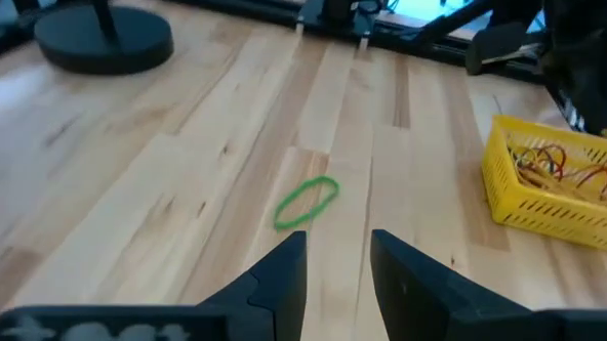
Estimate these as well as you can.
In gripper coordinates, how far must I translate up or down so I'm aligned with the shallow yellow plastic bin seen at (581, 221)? 3 inches down
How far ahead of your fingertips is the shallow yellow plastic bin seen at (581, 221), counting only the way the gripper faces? 6 inches
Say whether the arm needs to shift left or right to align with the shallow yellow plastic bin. right
